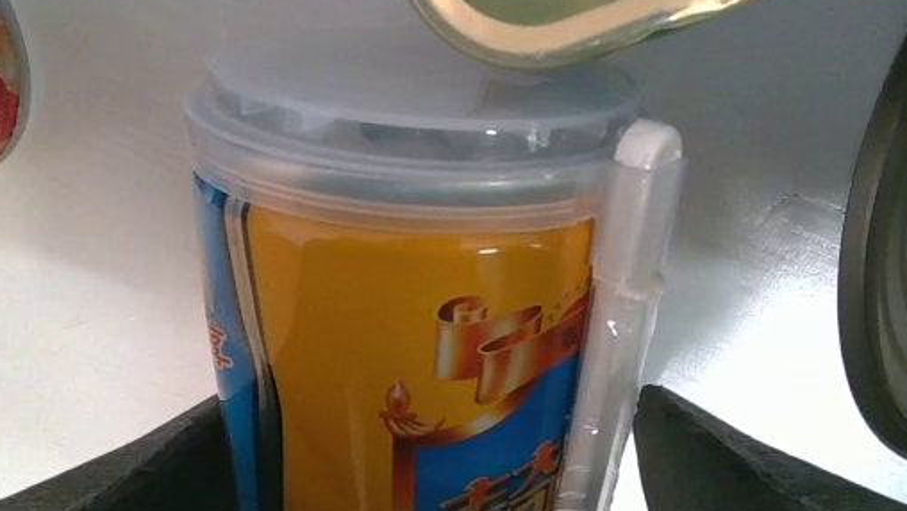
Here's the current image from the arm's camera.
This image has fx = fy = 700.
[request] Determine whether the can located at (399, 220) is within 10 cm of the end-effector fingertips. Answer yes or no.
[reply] Yes
